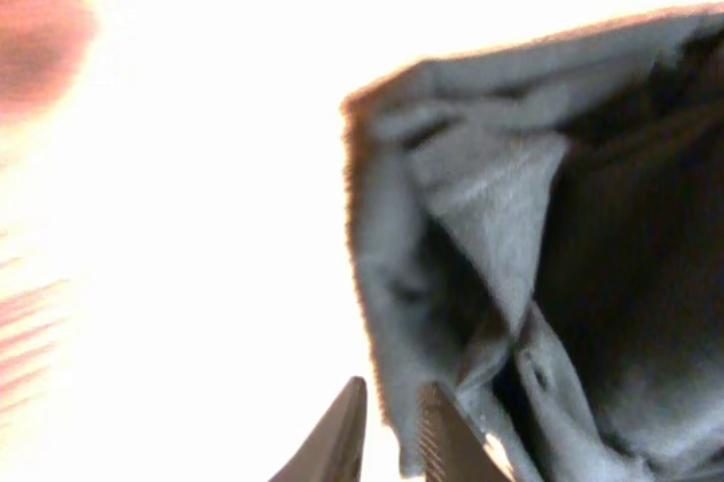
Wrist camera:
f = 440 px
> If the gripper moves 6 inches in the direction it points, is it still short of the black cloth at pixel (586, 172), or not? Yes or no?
no
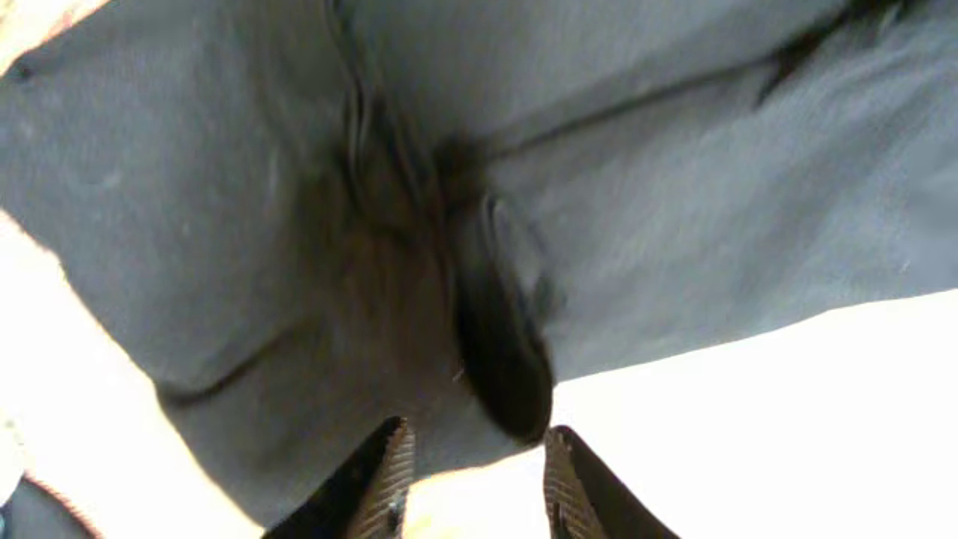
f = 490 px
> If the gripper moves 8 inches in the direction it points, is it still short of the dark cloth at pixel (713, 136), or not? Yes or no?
no
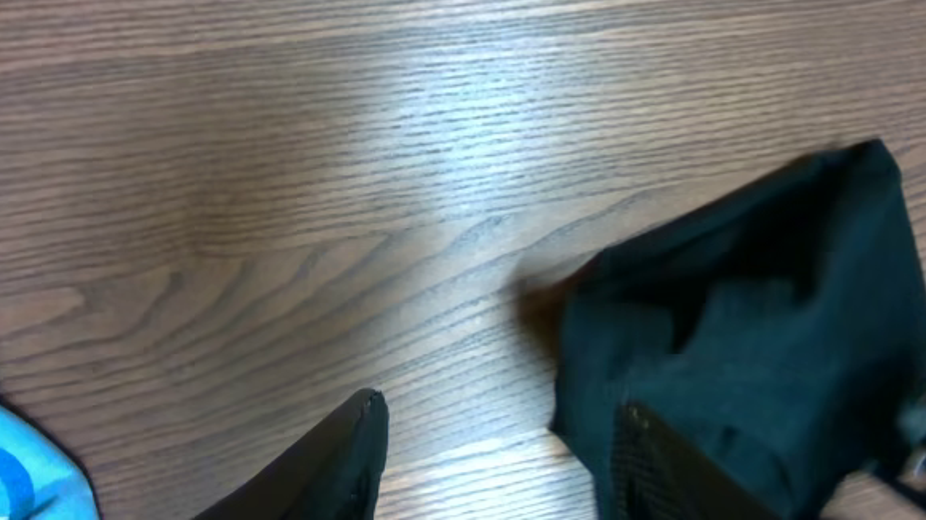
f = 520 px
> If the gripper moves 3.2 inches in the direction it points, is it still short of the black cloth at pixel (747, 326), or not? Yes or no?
yes
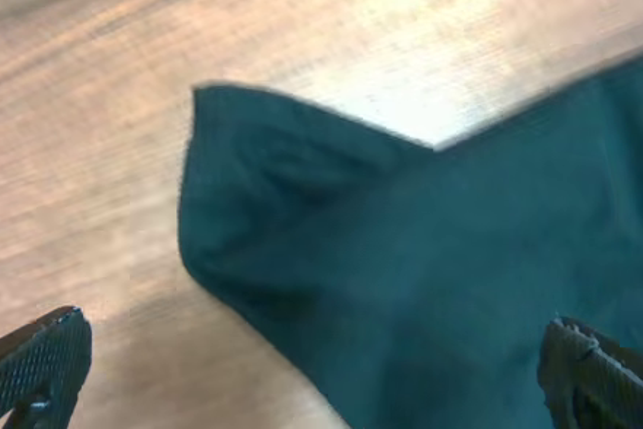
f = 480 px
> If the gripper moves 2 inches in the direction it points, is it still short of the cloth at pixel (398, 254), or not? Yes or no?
yes
